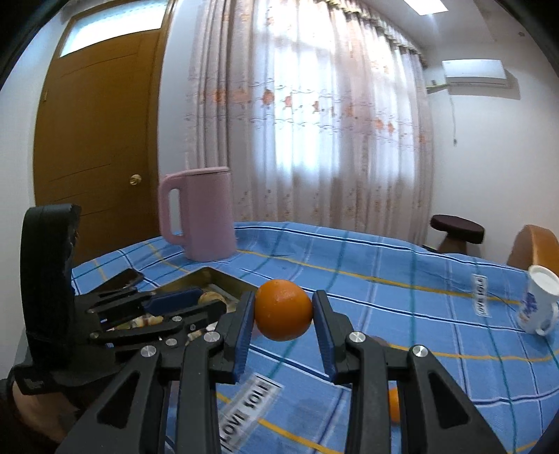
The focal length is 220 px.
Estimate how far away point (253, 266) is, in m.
0.458
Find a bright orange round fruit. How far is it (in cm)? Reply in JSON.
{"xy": [282, 305], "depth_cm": 10.5}
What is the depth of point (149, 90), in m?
0.774
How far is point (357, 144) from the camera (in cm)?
133.0
